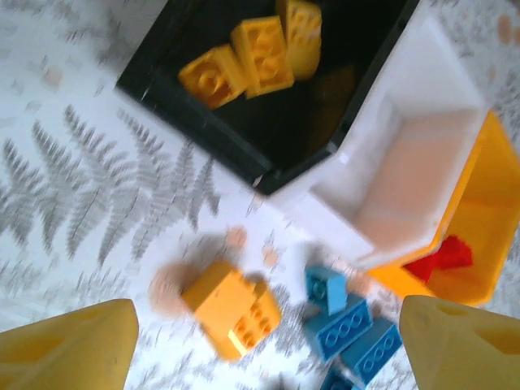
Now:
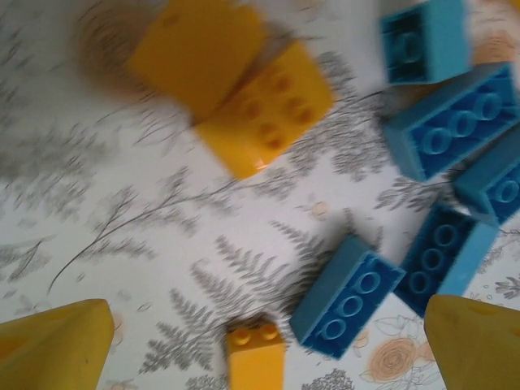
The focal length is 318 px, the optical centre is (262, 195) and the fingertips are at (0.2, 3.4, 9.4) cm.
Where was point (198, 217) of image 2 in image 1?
[193, 382]
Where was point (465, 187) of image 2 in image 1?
[346, 359]
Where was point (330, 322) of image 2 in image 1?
out of view
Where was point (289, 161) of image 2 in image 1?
[253, 349]
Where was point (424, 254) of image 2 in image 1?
out of view
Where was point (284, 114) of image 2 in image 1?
[256, 328]
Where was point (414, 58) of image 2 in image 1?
[321, 295]
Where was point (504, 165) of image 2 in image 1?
[365, 350]
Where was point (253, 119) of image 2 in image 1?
[241, 332]
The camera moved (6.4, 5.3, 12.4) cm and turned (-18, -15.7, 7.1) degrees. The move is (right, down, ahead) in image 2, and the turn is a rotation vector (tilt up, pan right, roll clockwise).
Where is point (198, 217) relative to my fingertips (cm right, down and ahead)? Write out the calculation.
In image 1: (193, 382)
Lens distortion: small
Corrected for the turn = (193, 382) rotated by (18, 15.7, -7.1) degrees = (299, 265)
Disparity in x = 299 - 198 = 101 px
Pixels from centre = 299 - 262 = 37 px
Depth = (focal length * move right - pixels from centre * move ahead) / disparity = (318 * 6.4 - 37 * 12.4) / 101 = (2035.2 - 458.8) / 101 = 1576.4 / 101 = 15.6 cm
Right of the camera = (x - centre x) * depth / focal length = (198 - 262) * 15.6 / 318 = -3.1 cm
Down from the camera = (y - centre y) * depth / focal length = (217 - 195) * 15.6 / 318 = 1.1 cm
Offset = (right, down, depth) - fingertips = (-3.1, 1.1, 15.6) - (0.2, 3.4, 9.4) = (-3.3, -2.3, 6.2) cm
Would the fingertips close on that exact spot? no
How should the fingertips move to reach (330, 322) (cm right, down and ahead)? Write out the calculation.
In image 1: out of view, so can't triangulate
Depth by eye: about 17.1 cm
Right of the camera = (x - centre x) * depth / focal length = (330 - 262) * 17.1 / 318 = 3.7 cm
Down from the camera = (y - centre y) * depth / focal length = (322 - 195) * 17.1 / 318 = 6.8 cm
Offset = (right, down, depth) - fingertips = (3.7, 6.8, 17.1) - (0.2, 3.4, 9.4) = (3.5, 3.4, 7.7) cm
Would the fingertips close on that exact spot? no
